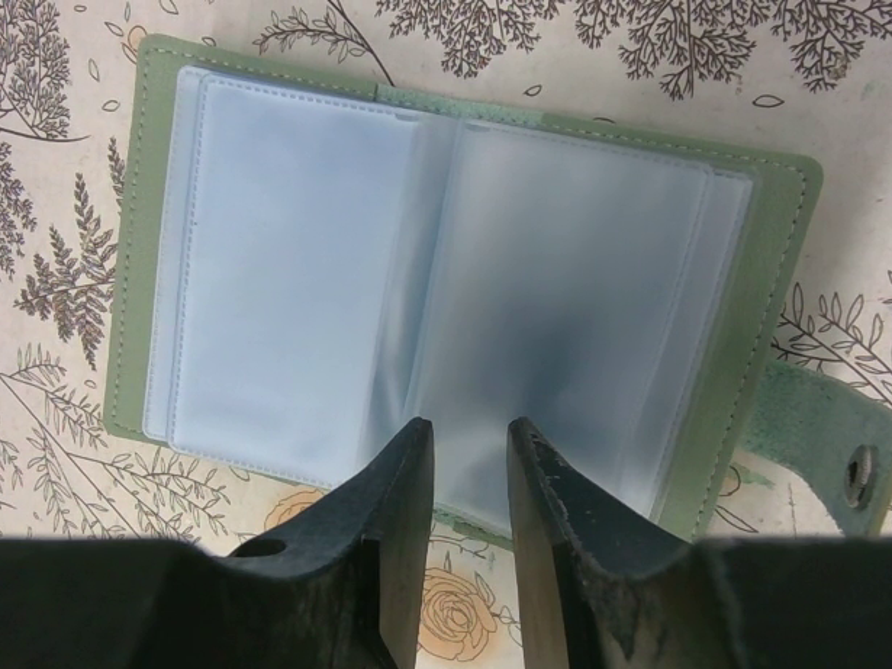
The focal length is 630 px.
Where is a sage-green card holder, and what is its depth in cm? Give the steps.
Pixel: (409, 254)
Edges: (119, 247), (841, 383)
Size in the image = √((841 - 119)² + (383 - 247)²) = 735 px
True size ≈ 19.2 cm
Distance = focal length · true size / size in the image = 630 · 19.2 / 735 = 16.5 cm
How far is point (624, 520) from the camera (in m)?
0.09
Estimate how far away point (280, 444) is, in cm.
16.6
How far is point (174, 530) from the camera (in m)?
0.20
